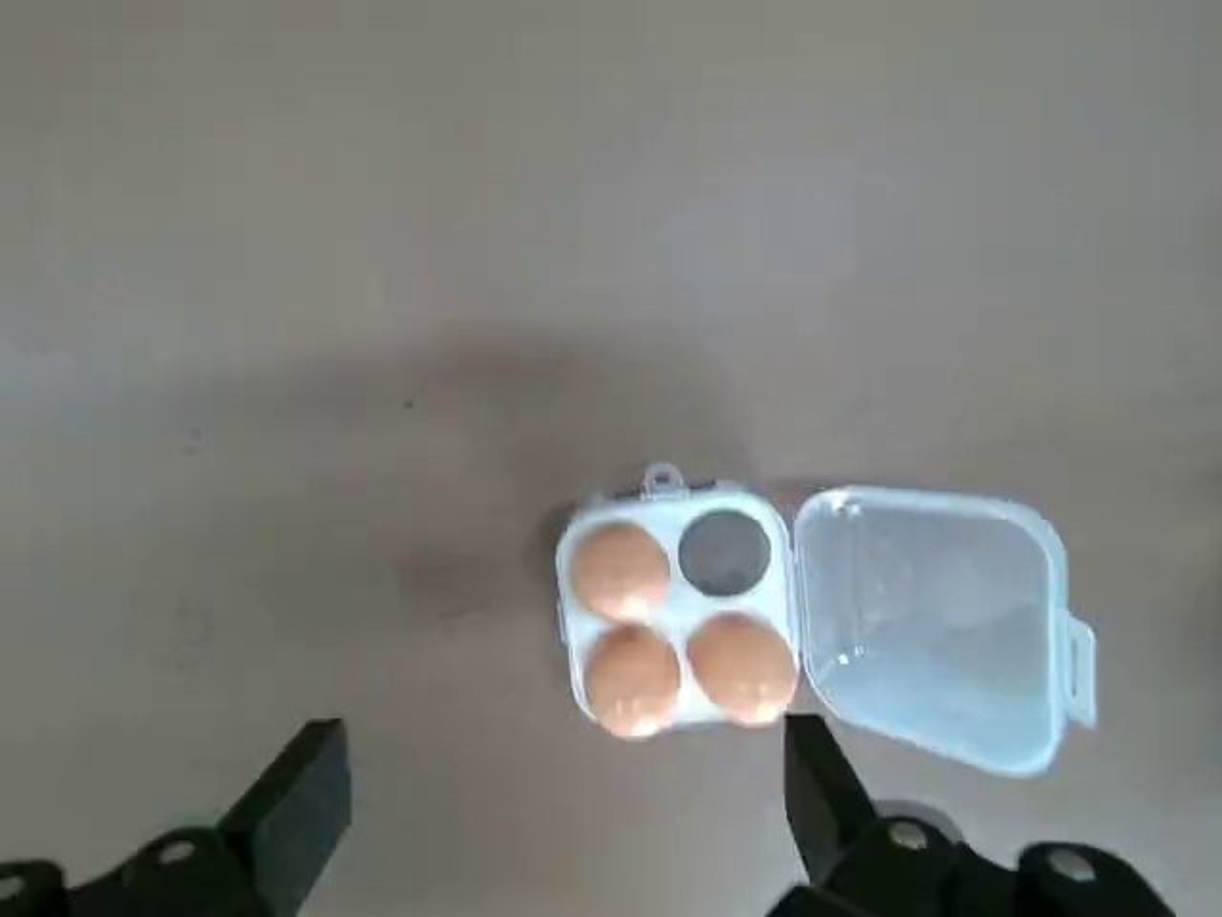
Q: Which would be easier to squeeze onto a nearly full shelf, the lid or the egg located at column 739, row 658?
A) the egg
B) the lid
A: A
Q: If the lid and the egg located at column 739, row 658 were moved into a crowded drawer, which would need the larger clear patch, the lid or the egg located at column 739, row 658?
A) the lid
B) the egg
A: A
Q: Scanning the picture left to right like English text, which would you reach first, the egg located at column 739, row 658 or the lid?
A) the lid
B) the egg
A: B
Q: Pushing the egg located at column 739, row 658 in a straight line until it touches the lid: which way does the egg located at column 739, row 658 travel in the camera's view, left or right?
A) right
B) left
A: A
